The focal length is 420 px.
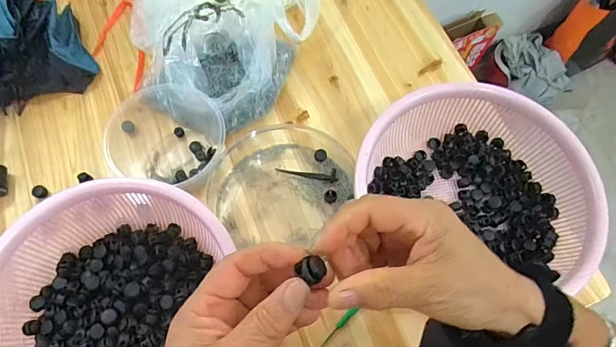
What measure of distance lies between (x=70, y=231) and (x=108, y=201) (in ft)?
0.207

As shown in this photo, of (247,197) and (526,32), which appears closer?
(247,197)

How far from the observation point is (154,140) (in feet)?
2.015

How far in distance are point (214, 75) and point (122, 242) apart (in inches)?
10.90

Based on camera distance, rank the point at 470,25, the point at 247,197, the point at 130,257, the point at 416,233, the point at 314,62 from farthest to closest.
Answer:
1. the point at 470,25
2. the point at 314,62
3. the point at 247,197
4. the point at 130,257
5. the point at 416,233

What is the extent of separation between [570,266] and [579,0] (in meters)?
1.271

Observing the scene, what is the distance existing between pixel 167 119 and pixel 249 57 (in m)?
0.152

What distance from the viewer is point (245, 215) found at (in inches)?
22.62

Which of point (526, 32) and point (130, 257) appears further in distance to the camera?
point (526, 32)

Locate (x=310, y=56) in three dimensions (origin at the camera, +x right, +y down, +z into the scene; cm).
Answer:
(0.5, -18.4, 66.8)

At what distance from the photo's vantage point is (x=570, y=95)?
146.1 cm

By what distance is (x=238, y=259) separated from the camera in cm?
25.1

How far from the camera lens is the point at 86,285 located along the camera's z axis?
1.633 feet

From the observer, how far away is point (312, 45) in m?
0.675

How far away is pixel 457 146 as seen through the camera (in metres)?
0.587

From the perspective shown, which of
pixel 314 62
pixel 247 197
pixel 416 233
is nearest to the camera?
pixel 416 233

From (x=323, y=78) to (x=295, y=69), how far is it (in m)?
0.046

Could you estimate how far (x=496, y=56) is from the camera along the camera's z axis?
4.564ft

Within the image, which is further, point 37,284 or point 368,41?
point 368,41

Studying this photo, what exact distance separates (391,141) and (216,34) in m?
0.304

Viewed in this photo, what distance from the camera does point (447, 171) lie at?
1.945 feet

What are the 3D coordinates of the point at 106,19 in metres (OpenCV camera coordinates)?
(-0.329, -0.251, 0.691)

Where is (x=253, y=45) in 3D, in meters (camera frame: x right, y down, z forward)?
(-0.076, -0.177, 0.587)
